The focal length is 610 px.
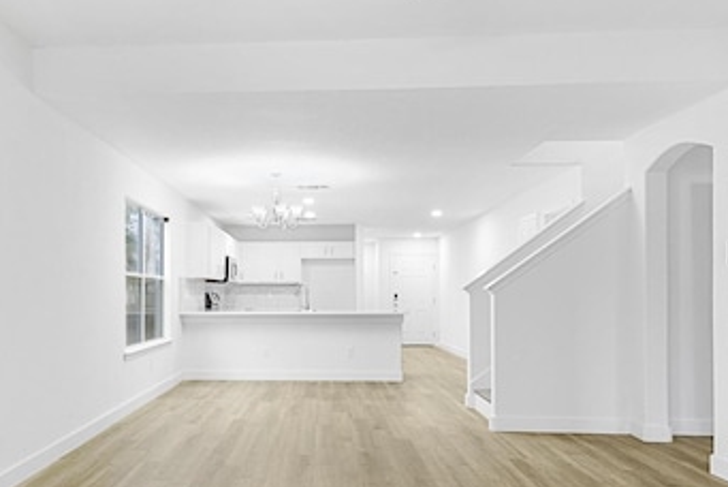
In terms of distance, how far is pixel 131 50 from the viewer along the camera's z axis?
371 cm

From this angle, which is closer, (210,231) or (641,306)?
(641,306)

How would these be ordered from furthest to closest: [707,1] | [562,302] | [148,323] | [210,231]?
[210,231] → [148,323] → [562,302] → [707,1]

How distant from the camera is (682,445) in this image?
189 inches

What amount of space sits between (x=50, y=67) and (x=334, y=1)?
184cm

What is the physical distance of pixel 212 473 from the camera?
3.59 meters

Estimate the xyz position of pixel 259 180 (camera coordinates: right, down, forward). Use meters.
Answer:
(-1.22, -0.69, 6.79)

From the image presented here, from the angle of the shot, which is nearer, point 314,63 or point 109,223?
point 314,63

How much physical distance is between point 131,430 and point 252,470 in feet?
5.17

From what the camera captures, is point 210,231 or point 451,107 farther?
point 210,231

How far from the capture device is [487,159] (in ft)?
19.8

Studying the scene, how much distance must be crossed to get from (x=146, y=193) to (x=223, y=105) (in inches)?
93.6

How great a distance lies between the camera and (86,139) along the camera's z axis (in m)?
4.43

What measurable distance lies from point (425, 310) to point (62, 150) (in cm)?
1024

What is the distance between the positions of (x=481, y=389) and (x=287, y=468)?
299cm

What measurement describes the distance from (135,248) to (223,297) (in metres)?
4.65

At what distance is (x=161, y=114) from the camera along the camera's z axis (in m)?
4.14

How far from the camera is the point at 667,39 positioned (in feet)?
12.9

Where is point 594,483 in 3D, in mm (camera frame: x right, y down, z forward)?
(1331, 1431, 3694)

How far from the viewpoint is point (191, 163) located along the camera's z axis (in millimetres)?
5777

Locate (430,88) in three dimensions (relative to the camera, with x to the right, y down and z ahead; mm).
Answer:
(370, -930, 3875)

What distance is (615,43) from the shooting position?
3.92 meters

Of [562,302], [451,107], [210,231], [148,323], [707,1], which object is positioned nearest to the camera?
[707,1]
